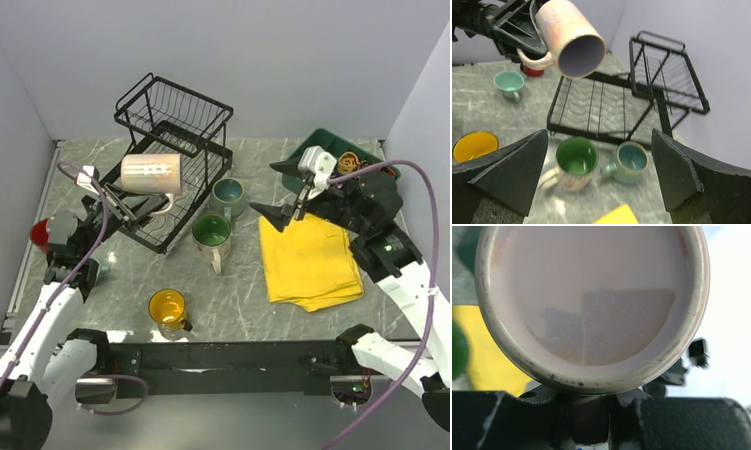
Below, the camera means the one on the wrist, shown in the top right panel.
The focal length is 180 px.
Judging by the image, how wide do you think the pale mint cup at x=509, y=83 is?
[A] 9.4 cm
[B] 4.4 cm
[A] 9.4 cm
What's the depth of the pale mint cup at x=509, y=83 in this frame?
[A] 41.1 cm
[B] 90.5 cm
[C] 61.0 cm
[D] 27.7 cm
[C] 61.0 cm
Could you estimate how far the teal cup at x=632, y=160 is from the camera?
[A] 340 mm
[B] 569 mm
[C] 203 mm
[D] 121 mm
[B] 569 mm
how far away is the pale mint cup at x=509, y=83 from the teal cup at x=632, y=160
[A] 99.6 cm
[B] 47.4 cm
[B] 47.4 cm
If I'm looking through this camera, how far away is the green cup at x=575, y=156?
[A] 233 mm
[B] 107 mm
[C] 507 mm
[C] 507 mm
